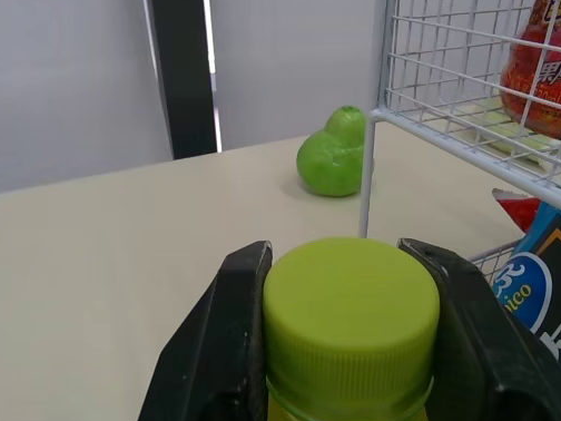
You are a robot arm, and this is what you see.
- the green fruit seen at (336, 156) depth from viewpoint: 408 millimeters.
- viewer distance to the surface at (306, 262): 80 millimeters.
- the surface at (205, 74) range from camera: 627 millimeters.
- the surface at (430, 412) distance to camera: 77 millimeters.
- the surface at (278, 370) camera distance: 71 millimeters.
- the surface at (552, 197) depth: 114 millimeters.
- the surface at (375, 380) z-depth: 65 millimeters.
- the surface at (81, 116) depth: 600 millimeters.
